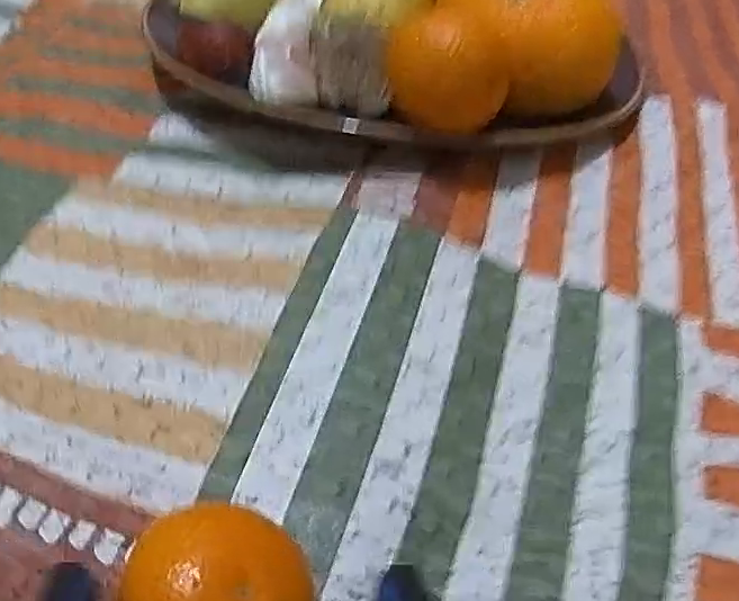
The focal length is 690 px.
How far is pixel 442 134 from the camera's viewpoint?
198 mm

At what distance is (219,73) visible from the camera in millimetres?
218

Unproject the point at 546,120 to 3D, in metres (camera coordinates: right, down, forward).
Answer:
(0.059, -0.060, 0.220)

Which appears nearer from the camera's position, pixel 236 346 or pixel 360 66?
pixel 236 346

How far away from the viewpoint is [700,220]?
0.210m

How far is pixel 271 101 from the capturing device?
0.676 ft

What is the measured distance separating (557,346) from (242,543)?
101mm

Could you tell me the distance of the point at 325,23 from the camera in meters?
0.204

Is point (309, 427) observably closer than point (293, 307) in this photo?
Yes

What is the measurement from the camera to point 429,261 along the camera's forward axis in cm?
18.8

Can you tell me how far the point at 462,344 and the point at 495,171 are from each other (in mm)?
70

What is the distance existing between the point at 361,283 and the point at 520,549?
3.03 inches

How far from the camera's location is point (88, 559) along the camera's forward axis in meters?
0.124

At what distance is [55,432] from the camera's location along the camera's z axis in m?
0.144

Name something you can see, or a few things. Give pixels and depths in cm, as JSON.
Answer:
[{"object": "striped patchwork quilt", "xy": [477, 368], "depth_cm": 16.7}, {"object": "fruit plate", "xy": [477, 132], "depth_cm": 20.0}]

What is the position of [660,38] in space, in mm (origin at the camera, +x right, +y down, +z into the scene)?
(140, -125, 291)

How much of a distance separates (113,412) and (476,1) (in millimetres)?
164

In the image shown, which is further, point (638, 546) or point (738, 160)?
point (738, 160)
